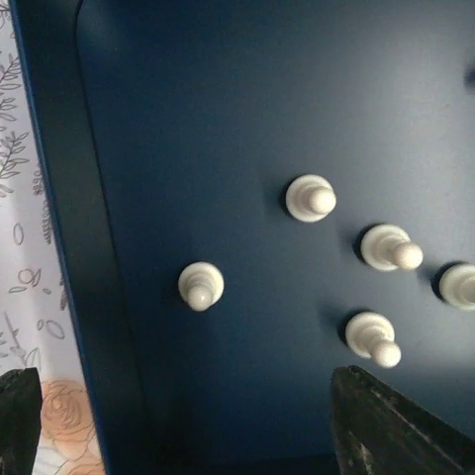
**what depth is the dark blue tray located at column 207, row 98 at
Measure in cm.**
14.7 cm.

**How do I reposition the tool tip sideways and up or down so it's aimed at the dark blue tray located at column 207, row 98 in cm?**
0.8 cm to the right / 5.2 cm up.

